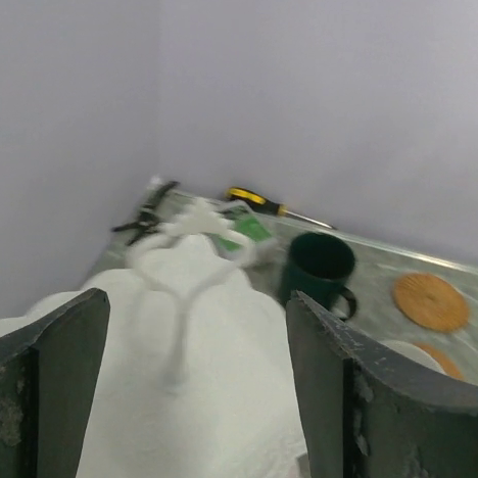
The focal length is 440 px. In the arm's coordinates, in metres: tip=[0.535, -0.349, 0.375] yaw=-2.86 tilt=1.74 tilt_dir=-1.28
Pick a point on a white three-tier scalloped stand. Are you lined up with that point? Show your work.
White three-tier scalloped stand: at (194, 426)
Spot straight below the gripper: (189, 424)
Gap right in the image ≈ 0.003 m
Gap up in the image ≈ -0.001 m
Image right, in the arm's axes = (cos(yaw), sin(yaw)) = (cos(-2.86), sin(-2.86)) = (-0.961, -0.278)
Image up, in the arm's axes = (-sin(yaw), cos(yaw)) = (0.278, -0.961)
Move = gap right × image right + gap up × image up = 0.003 × (-0.961, -0.278) + (-0.001) × (0.278, -0.961) = (-0.003, 0.000) m
New position = tip + move = (0.535, -0.349) + (-0.003, 0.000) = (0.532, -0.349) m
Distance to move = √((-0.003)² + 0.000²) = 0.003 m
Lined up (within 0.02 m)? 0.003 < 0.02, so yes
